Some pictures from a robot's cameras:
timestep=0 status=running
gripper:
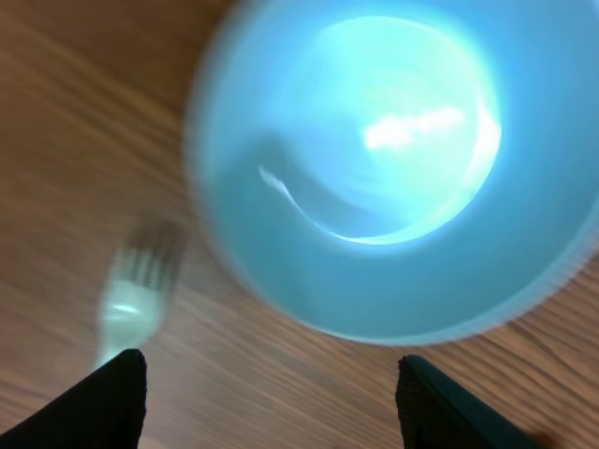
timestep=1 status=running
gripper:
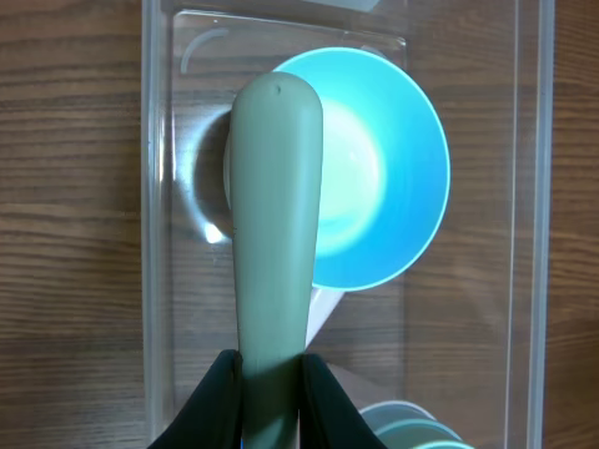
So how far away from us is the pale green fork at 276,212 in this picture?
Roughly 79 mm.

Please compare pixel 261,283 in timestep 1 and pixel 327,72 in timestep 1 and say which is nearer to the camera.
Pixel 261,283 in timestep 1.

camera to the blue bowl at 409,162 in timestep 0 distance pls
Roughly 162 mm.

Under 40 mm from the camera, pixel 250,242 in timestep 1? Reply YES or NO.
NO.

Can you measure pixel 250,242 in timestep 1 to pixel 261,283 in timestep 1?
Roughly 9 mm.

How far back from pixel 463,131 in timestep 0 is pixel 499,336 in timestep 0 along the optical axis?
Roughly 35 mm.

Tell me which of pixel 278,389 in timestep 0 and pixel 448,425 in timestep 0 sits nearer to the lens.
Pixel 448,425 in timestep 0.

